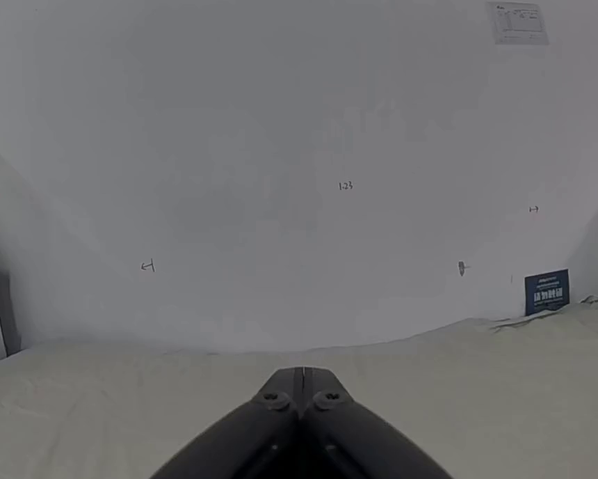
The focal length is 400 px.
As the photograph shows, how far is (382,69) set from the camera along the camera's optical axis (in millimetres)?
1110

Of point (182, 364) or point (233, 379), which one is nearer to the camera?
point (233, 379)

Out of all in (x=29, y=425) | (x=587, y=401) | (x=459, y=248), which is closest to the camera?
(x=587, y=401)

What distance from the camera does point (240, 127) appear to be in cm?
114.6

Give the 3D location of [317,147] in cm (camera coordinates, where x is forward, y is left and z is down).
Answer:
(114.0, -5.4, -27.1)

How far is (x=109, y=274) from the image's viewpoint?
3.967ft

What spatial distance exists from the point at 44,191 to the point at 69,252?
0.236 meters

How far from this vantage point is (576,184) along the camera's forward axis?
1.105 meters

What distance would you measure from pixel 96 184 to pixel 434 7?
1259mm

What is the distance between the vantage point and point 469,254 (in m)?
1.142

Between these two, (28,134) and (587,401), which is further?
(28,134)

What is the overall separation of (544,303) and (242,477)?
1.355 metres

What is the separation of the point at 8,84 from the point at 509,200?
185.1 cm

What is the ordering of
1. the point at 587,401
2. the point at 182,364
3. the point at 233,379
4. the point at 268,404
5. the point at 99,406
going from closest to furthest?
the point at 268,404 → the point at 587,401 → the point at 99,406 → the point at 233,379 → the point at 182,364

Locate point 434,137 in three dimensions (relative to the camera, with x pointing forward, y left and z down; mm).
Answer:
(1120, -411, -303)

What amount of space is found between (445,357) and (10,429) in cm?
98.0

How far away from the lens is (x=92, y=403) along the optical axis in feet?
2.475

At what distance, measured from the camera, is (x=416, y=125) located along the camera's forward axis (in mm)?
1120

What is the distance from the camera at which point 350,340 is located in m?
1.175

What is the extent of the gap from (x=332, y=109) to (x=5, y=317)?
56.69 inches

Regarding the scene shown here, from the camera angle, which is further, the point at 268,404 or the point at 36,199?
the point at 36,199

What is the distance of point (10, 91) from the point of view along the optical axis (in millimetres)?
1178

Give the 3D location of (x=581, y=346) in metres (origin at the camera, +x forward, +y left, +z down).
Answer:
(0.757, -0.660, 0.268)
